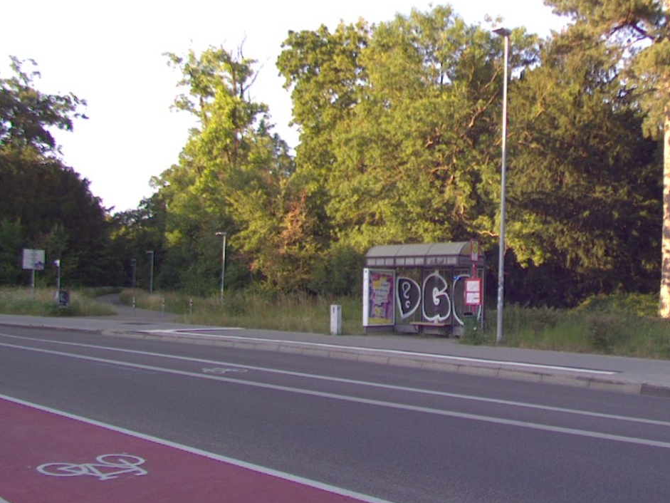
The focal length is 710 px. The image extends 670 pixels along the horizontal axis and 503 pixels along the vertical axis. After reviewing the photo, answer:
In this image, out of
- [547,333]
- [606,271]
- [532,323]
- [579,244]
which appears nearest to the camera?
[547,333]

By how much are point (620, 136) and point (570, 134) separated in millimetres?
3573

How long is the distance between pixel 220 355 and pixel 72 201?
5154 centimetres

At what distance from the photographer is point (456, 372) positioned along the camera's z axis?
14.2 metres

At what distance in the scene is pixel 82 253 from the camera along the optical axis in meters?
65.1

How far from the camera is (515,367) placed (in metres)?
14.0

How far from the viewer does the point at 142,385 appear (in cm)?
1176

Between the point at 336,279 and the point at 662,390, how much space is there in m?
26.7

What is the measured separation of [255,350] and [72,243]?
48540mm

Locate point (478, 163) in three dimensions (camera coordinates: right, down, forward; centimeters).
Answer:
(718, -425, 3477)

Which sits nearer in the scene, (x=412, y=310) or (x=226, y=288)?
(x=412, y=310)

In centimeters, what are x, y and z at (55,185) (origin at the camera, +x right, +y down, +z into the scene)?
(-2353, -547, 6548)

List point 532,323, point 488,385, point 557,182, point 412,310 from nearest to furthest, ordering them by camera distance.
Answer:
point 488,385 → point 532,323 → point 412,310 → point 557,182

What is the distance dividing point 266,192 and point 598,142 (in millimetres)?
21953

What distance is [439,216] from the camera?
3492cm

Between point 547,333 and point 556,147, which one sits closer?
point 547,333

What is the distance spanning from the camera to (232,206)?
39.1 m

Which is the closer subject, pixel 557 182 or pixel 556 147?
pixel 556 147

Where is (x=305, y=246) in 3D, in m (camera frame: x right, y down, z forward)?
(-1.39, -0.27, 38.22)

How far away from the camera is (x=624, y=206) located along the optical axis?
143 ft

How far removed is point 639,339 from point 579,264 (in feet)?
93.8

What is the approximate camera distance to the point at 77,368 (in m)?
14.5

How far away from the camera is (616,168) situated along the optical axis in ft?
150
